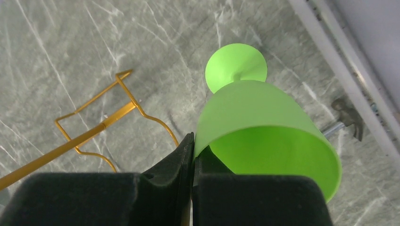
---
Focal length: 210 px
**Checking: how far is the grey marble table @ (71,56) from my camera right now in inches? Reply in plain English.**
It's about 13.6 inches away.

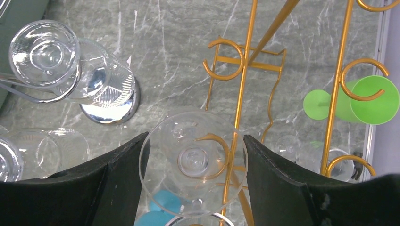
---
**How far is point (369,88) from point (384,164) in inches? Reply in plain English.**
approx 10.4 inches

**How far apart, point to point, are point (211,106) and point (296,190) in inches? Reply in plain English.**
It comes to 17.4 inches.

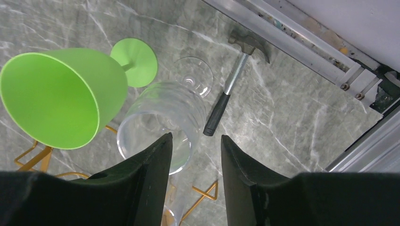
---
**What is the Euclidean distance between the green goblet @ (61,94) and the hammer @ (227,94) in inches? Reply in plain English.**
It comes to 8.1 inches.

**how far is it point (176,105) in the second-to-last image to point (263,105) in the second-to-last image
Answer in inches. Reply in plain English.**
Roughly 8.4 inches in a straight line.

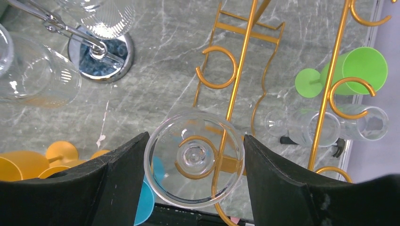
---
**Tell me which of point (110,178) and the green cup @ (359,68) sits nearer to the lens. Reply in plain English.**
Point (110,178) is the nearer one.

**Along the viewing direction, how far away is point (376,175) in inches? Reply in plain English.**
19.2 inches from the camera.

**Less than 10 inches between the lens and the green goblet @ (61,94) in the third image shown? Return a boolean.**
True

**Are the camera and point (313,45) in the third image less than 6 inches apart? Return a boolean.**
False

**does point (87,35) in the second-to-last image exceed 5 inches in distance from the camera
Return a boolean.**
True

